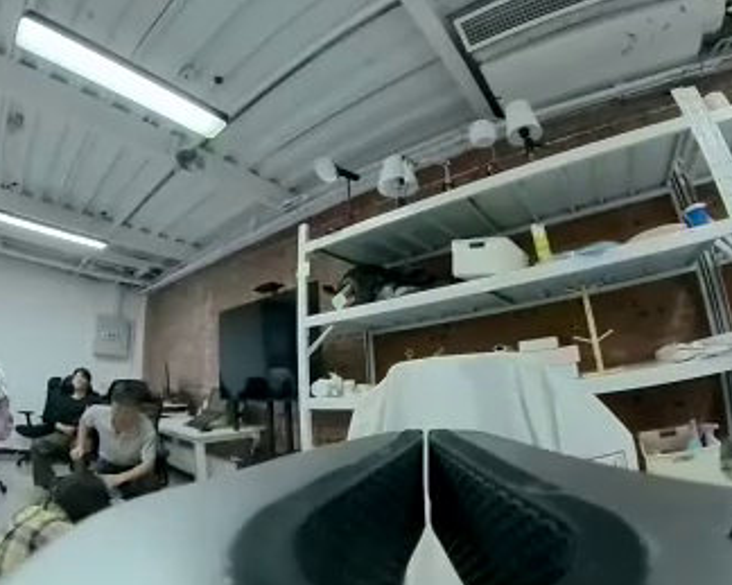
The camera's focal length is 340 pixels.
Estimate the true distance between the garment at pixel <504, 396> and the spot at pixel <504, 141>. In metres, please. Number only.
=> 1.96
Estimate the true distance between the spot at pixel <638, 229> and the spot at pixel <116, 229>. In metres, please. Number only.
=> 4.78
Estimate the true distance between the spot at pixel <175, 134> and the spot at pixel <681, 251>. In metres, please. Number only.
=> 3.04
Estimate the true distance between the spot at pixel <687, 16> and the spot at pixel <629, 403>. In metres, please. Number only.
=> 1.93
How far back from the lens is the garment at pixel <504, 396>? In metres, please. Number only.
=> 0.49
